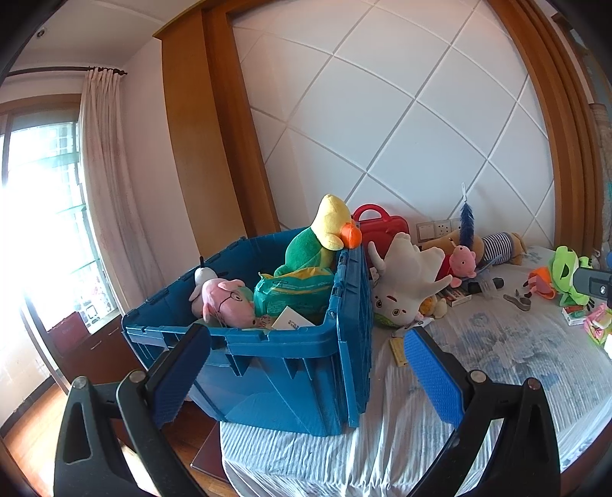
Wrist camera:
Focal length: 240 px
the spot at pixel x=356, y=387 depth estimate - 25.5 cm
the spot at pixel x=352, y=428 depth estimate - 35.9 cm
the spot at pixel x=389, y=146 depth estimate - 87.6 cm
the spot at pixel x=202, y=416 depth estimate - 121.8 cm
